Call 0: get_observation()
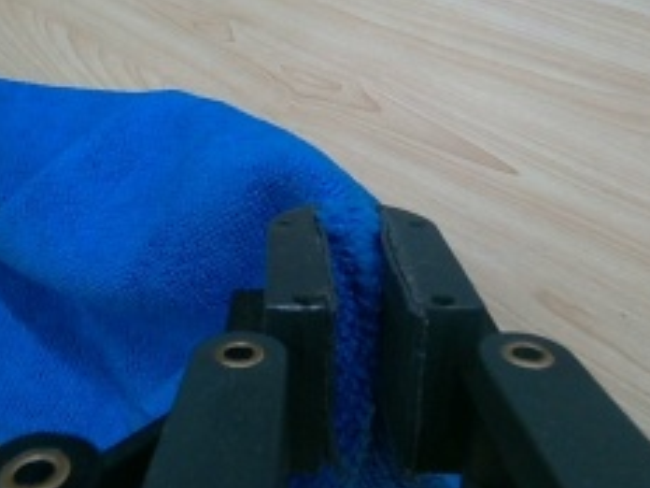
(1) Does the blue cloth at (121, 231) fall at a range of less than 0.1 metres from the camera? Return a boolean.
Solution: false
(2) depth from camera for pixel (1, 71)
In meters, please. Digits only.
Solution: 0.320
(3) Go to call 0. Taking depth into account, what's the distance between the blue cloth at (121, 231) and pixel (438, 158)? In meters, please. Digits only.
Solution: 0.155
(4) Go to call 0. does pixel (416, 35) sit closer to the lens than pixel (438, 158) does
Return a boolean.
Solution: false
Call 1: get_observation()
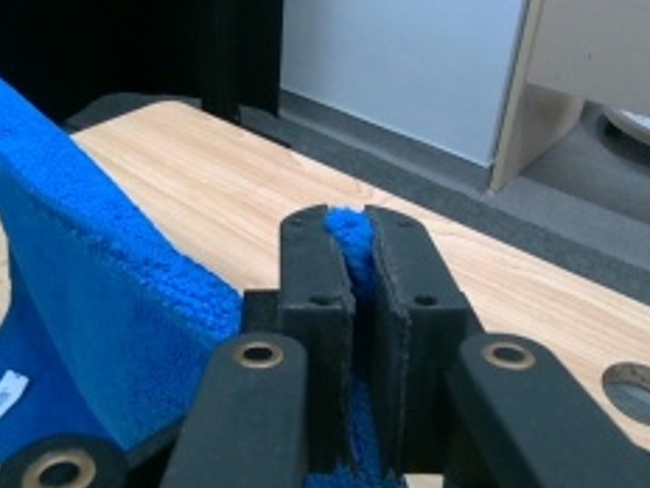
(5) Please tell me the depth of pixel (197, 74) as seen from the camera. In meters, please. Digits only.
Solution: 1.618
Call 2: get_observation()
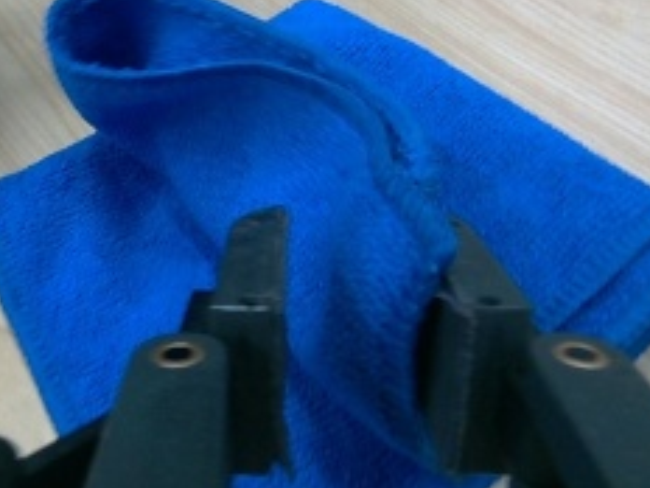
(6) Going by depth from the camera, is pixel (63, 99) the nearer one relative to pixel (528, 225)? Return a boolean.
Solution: false
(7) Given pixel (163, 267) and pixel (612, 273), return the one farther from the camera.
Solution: pixel (163, 267)
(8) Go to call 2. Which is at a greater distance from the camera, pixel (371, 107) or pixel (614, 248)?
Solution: pixel (614, 248)
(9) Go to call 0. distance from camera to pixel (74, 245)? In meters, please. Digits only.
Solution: 0.176
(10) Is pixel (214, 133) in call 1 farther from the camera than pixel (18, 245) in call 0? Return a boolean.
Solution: true
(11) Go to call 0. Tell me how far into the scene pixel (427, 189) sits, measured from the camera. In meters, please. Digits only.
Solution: 0.264
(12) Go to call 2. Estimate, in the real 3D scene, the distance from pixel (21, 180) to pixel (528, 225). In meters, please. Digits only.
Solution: 0.146
